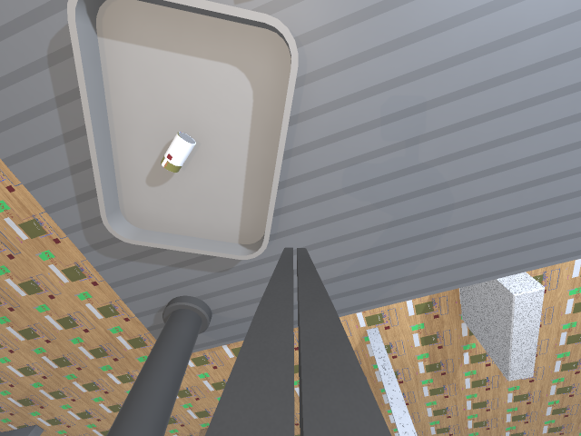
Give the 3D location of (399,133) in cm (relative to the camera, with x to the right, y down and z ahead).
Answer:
(15.3, -11.7, 36.0)

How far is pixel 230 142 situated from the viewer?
1.186ft

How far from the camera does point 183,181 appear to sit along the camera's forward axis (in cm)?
38.7

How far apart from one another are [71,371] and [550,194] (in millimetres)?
2482

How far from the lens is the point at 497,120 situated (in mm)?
352

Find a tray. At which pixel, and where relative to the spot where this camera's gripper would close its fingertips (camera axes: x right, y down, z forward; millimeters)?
(197, 95), offset (-123, -174, 216)

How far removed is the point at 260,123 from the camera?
35.0cm

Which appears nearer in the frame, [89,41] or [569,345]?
[89,41]

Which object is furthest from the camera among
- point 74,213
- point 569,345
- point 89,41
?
point 569,345

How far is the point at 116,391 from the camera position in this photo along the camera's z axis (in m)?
1.789

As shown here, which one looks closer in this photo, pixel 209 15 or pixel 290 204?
pixel 209 15

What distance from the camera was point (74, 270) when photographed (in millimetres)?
1315

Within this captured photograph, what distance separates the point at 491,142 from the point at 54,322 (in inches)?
83.34

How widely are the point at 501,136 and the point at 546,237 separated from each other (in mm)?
215

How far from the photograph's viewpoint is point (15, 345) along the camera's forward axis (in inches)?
61.95

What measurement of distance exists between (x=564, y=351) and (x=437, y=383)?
783 millimetres

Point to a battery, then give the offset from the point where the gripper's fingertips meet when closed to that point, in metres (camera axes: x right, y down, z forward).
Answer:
(178, 152), offset (-0.151, -0.103, 0.223)

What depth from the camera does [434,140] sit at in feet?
1.194

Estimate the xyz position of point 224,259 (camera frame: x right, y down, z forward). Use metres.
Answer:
(-0.116, 0.073, 0.456)
